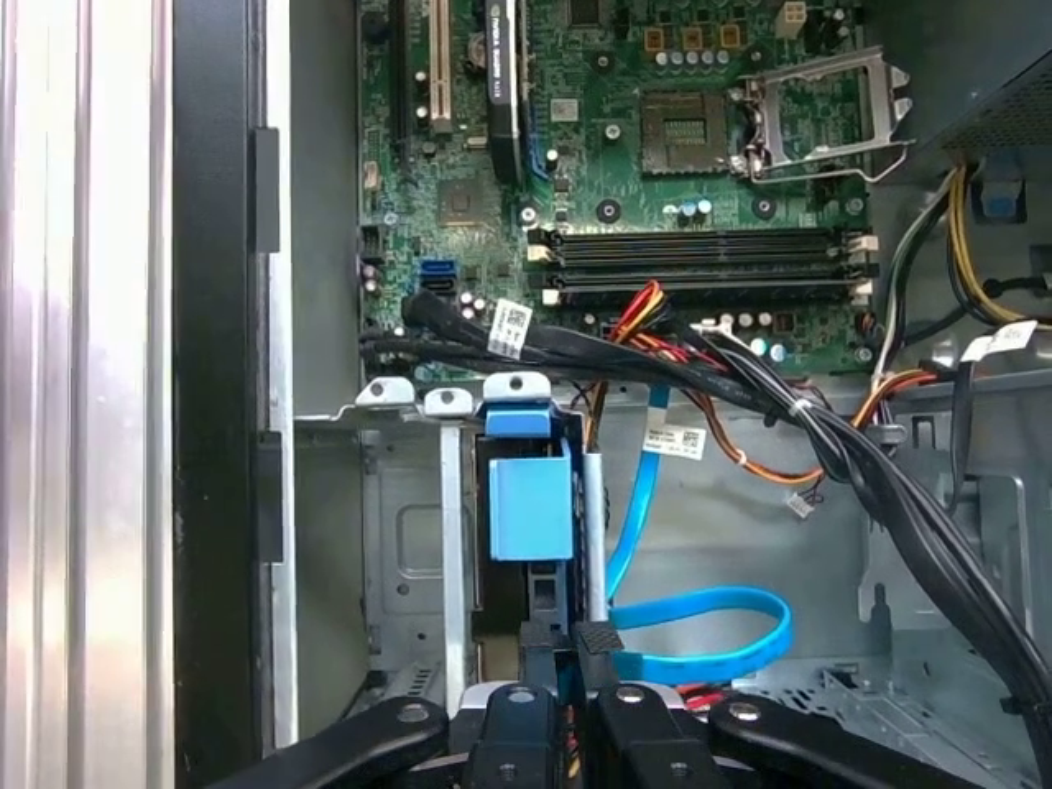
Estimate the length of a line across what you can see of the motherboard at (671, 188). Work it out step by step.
Actual size ≈ 24.0 cm
Opposite edges: (362, 188), (865, 188)
Apparent size = 865 - 362 = 503 px
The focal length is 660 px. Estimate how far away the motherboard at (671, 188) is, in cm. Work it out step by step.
Depth = focal length × actual size / apparent size = 660 × 24.0 / 503 = 31.5 cm
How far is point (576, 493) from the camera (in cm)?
17.6
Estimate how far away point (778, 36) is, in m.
0.32
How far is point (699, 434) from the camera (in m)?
0.26
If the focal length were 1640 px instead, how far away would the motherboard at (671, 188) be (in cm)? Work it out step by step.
Depth = focal length × actual size / apparent size = 1640 × 24.0 / 503 = 78.3 cm
